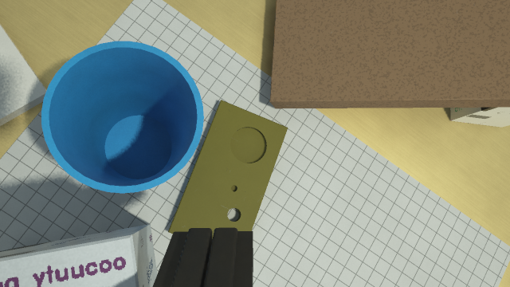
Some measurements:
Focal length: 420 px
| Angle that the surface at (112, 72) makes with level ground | 84 deg |
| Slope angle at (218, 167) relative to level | 0 deg |
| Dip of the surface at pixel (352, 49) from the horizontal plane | 27 deg |
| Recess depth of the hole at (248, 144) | 0.3 cm |
